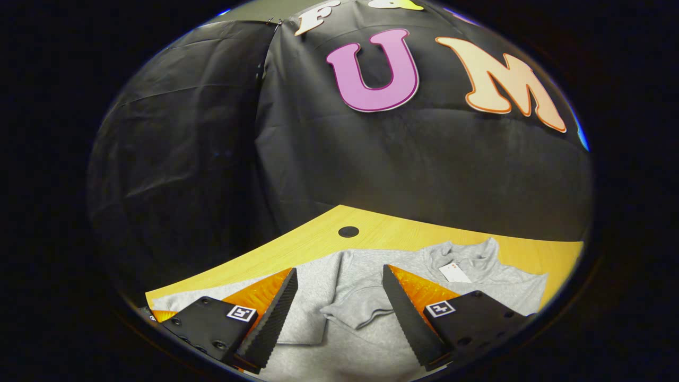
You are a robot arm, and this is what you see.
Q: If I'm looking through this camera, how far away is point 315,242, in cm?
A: 41 centimetres
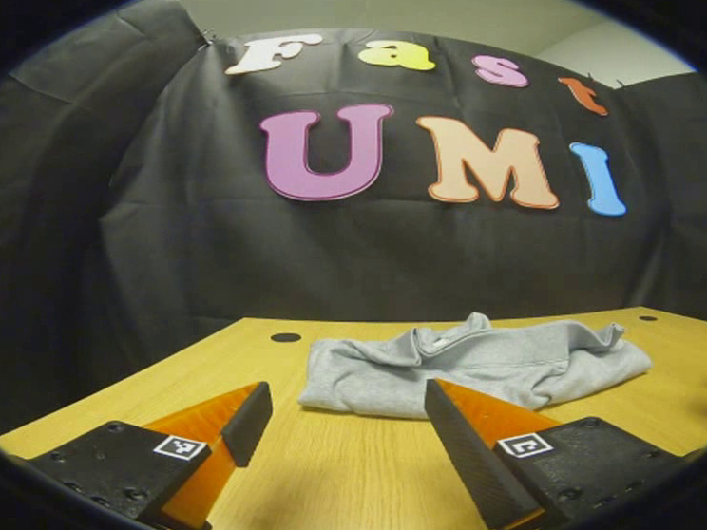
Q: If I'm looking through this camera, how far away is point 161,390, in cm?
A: 25 centimetres
